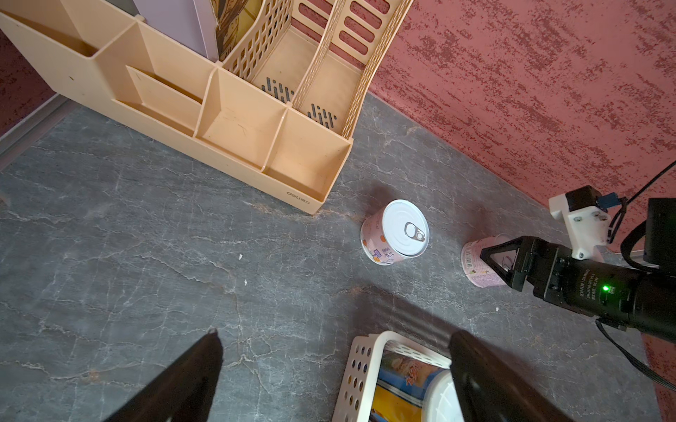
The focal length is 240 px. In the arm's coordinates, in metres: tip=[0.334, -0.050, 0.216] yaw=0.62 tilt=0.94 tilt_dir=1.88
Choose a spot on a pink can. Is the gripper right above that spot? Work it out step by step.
Pink can: pixel (476, 262)
Where the gripper would land: (266, 326)
Offset right in the picture ≈ 0.327 m
Offset up in the picture ≈ 0.088 m
Picture right, in the arm's axes = (cos(yaw), sin(yaw)) = (cos(0.62), sin(0.62)) = (0.814, 0.581)
Picture up, in the arm's axes = (-sin(yaw), cos(yaw)) = (-0.581, 0.814)
Move = offset right × picture right + offset up × picture up = 0.327 × (0.814, 0.581) + 0.088 × (-0.581, 0.814) = (0.215, 0.262) m
New position = tip + move = (0.334, -0.050) + (0.215, 0.262) = (0.549, 0.212) m
Length of the move = √(0.215² + 0.262²) = 0.339 m
Lined up (within 0.02 m)? 0.339 ≥ 0.02, so no
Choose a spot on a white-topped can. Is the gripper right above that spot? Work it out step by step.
White-topped can: pixel (396, 231)
Where the gripper would land: (266, 326)
Offset right in the picture ≈ 0.146 m
Offset up in the picture ≈ 0.106 m
Picture right, in the arm's axes = (cos(yaw), sin(yaw)) = (cos(0.62), sin(0.62)) = (0.814, 0.581)
Picture up, in the arm's axes = (-sin(yaw), cos(yaw)) = (-0.581, 0.814)
Move = offset right × picture right + offset up × picture up = 0.146 × (0.814, 0.581) + 0.106 × (-0.581, 0.814) = (0.057, 0.171) m
New position = tip + move = (0.334, -0.050) + (0.057, 0.171) = (0.391, 0.121) m
Length of the move = √(0.057² + 0.171²) = 0.180 m
Lined up (within 0.02 m)? 0.180 ≥ 0.02, so no
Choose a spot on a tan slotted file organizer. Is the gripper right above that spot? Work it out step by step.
Tan slotted file organizer: pixel (256, 121)
Where the gripper would land: (266, 326)
Offset right in the picture ≈ -0.043 m
Offset up in the picture ≈ 0.219 m
Picture right, in the arm's axes = (cos(yaw), sin(yaw)) = (cos(0.62), sin(0.62)) = (0.814, 0.581)
Picture up, in the arm's axes = (-sin(yaw), cos(yaw)) = (-0.581, 0.814)
Move = offset right × picture right + offset up × picture up = -0.043 × (0.814, 0.581) + 0.219 × (-0.581, 0.814) = (-0.162, 0.153) m
New position = tip + move = (0.334, -0.050) + (-0.162, 0.153) = (0.172, 0.103) m
Length of the move = √((-0.162)² + 0.153²) = 0.223 m
Lined up (within 0.02 m)? 0.223 ≥ 0.02, so no
